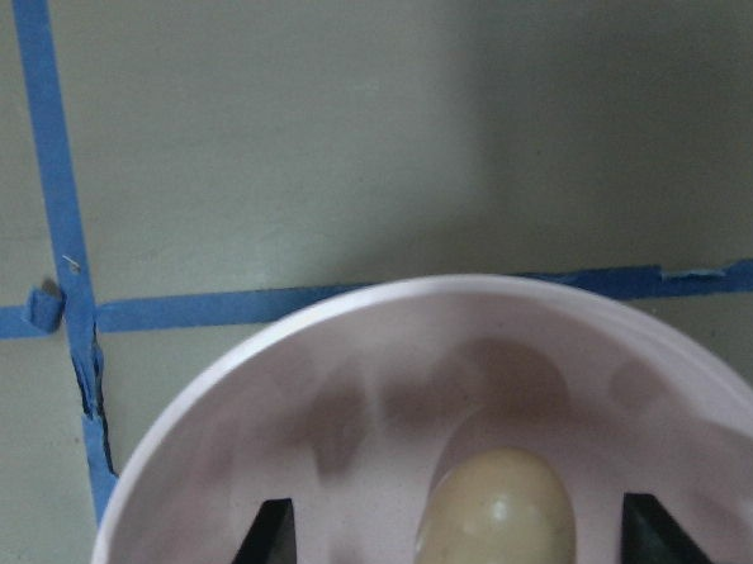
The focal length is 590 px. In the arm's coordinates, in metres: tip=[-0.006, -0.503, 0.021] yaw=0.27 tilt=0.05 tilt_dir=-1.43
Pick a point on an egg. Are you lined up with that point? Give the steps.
Egg: pixel (497, 525)
Where the gripper would land: (454, 516)
Offset right in the image: about 0.011 m
Offset up in the image: about 0.004 m
Image right, in the arm's axes = (cos(yaw), sin(yaw)) = (cos(0.27), sin(0.27)) = (0.964, 0.267)
Image up, in the arm's axes = (-sin(yaw), cos(yaw)) = (-0.267, 0.964)
Move = offset right * image right + offset up * image up = 0.011 * (0.964, 0.267) + 0.004 * (-0.267, 0.964) = (0.010, 0.007) m
New position = tip + move = (-0.006, -0.503) + (0.010, 0.007) = (0.004, -0.496) m
Length of the move = sqrt(0.010^2 + 0.007^2) = 0.012 m
Lined up (within 0.02 m)? 0.012 < 0.02, so yes
